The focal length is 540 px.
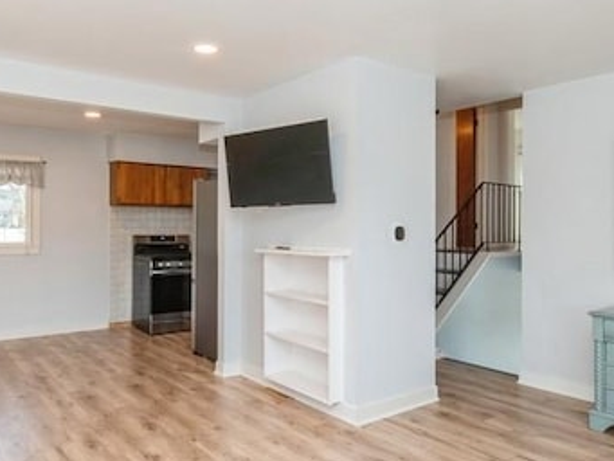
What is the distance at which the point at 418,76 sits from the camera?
13.3 ft

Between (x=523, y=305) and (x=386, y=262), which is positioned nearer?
(x=386, y=262)

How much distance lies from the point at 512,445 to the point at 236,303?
2461 mm

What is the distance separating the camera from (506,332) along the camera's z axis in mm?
5291

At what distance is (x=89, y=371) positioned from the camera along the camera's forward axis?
4743 mm

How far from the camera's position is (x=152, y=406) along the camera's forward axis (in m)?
3.90

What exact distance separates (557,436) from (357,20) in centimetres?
285

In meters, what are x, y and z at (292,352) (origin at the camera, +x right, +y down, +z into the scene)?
(-0.13, 1.00, 4.44)

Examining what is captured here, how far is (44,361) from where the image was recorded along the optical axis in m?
5.06

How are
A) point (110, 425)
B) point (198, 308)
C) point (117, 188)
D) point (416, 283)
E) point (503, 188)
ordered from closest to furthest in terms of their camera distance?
1. point (110, 425)
2. point (416, 283)
3. point (198, 308)
4. point (117, 188)
5. point (503, 188)

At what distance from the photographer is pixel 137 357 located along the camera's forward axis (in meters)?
5.29

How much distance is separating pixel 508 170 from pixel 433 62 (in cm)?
503

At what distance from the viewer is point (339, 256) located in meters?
3.74

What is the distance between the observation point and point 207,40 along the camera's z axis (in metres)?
3.23

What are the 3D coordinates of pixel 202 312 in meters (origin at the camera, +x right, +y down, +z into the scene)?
(-1.08, 0.83, 5.42)

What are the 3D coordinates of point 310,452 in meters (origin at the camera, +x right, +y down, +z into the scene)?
(0.01, 1.31, 3.19)

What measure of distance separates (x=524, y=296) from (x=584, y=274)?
531mm

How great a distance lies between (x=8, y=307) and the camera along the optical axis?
5914mm

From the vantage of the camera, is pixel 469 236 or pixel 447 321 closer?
pixel 447 321

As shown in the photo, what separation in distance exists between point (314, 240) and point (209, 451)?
1642 mm

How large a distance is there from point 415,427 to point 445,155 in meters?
5.02

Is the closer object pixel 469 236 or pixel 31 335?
pixel 31 335

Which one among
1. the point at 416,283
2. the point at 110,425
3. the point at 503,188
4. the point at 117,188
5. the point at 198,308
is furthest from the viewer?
the point at 503,188
